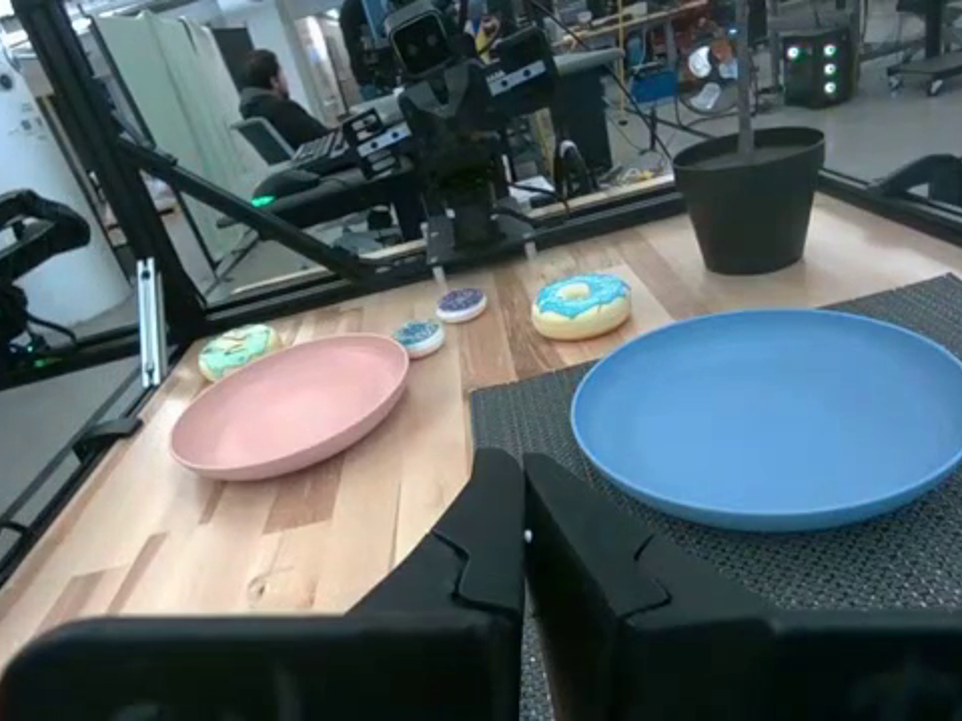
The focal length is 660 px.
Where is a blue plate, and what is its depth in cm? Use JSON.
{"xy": [768, 419], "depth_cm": 36.1}
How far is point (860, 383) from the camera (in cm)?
36.3
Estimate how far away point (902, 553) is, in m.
0.28
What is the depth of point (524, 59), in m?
0.54
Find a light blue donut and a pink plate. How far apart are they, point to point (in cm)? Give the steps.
Light blue donut: pixel (608, 289), depth ≈ 52.8 cm
Pink plate: pixel (301, 403), depth ≈ 53.9 cm
Difference in the image plane ≈ 26.7 cm
Depth difference = 53.9 - 52.8 = 1.1 cm
Distance = √(difference in the image plane² + depth difference²) = √(26.7² + 1.1²) = 26.7 cm
